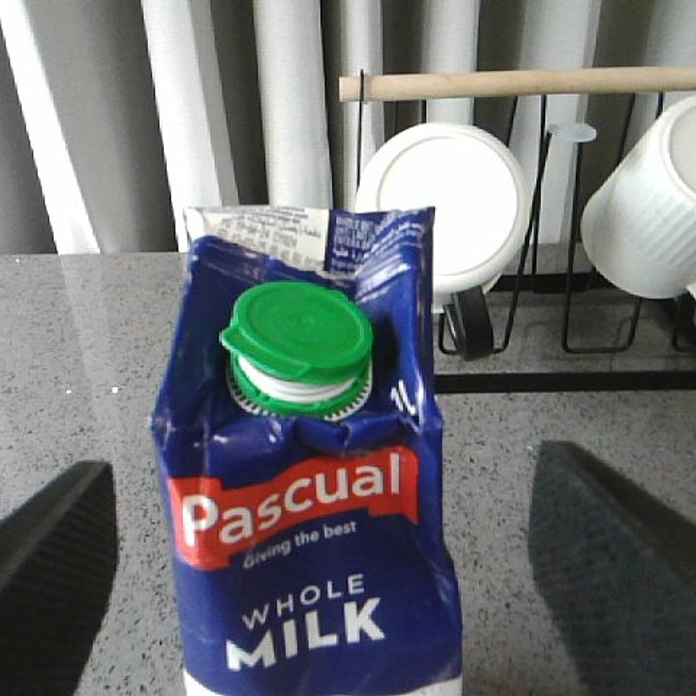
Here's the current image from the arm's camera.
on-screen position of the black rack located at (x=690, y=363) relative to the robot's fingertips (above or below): Above.
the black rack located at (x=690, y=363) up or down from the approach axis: Down.
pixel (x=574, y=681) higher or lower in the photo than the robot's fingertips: Lower.
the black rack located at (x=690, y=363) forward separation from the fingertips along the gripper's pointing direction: 31 centimeters.
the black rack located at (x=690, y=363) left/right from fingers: Right: 22 centimeters.
